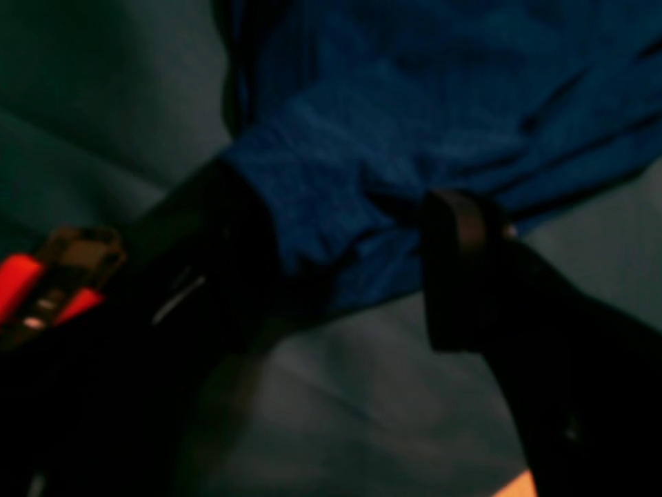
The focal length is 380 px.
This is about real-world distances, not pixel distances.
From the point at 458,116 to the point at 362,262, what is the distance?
0.075 metres

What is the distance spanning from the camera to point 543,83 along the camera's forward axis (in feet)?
0.539

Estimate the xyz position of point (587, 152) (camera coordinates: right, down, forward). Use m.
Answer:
(0.125, -0.046, 0.173)

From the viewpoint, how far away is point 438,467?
0.539 ft

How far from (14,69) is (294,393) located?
0.141 m

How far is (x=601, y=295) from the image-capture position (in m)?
0.182

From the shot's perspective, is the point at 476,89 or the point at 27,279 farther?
the point at 476,89

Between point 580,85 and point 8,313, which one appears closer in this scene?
point 8,313

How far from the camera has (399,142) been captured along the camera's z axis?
5.85 inches

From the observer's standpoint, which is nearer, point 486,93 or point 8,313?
point 8,313

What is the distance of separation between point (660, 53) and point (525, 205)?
4.49 inches

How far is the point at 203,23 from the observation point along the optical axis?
13.2 centimetres

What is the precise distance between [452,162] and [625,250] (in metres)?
0.116

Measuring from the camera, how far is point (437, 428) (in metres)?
0.163

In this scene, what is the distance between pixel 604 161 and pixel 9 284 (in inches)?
9.50

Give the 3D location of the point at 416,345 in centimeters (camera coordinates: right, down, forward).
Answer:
(3.8, 4.2, 16.0)

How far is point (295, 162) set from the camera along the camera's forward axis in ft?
0.440

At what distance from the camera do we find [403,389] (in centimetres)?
15.9

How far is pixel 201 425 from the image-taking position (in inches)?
5.51

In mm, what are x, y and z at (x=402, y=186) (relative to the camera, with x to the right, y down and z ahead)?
(27, -23, 141)

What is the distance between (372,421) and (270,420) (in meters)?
0.043
